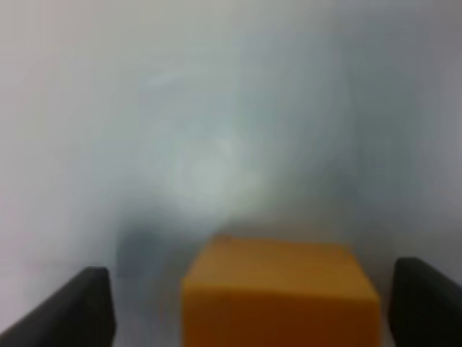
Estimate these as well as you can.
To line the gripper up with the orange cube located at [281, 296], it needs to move 7 mm to the right.
